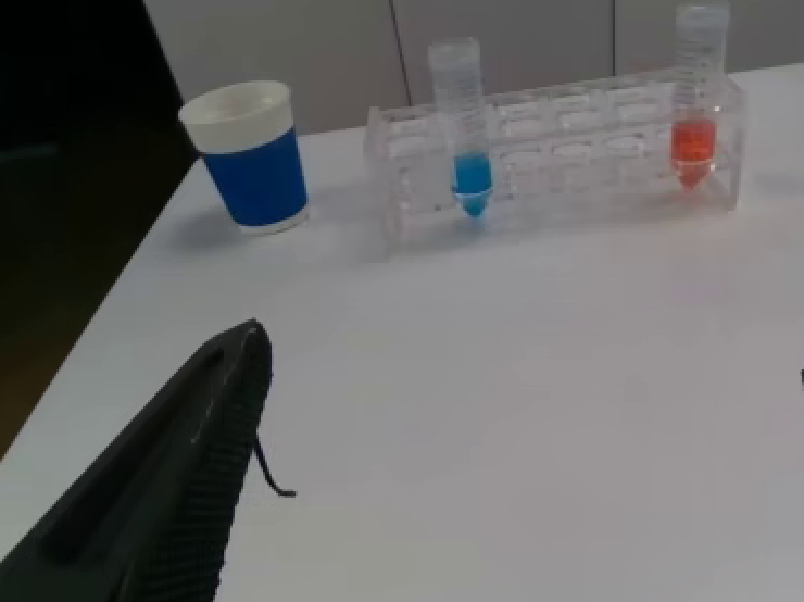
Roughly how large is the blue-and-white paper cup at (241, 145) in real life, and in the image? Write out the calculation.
Real size ≈ 10.7 cm
Endpoints: (231, 85), (256, 233)
Apparent size = √((256 - 231)² + (233 - 85)²) = 150 px
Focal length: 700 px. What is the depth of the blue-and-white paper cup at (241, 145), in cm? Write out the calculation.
Depth = focal length · real size / apparent size = 700 · 10.7 / 150 = 49.9 cm
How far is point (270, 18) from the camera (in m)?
1.178
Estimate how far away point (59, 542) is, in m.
0.074
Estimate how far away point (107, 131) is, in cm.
304.5
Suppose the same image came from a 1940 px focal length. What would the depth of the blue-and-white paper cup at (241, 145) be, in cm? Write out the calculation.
Depth = focal length · real size / apparent size = 1940 · 10.7 / 150 = 138.4 cm
